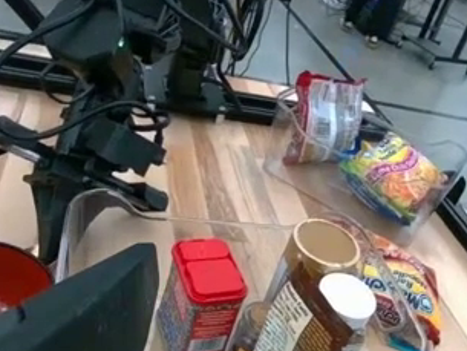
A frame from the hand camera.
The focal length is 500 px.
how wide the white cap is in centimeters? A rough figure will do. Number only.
4
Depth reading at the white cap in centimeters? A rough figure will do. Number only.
37
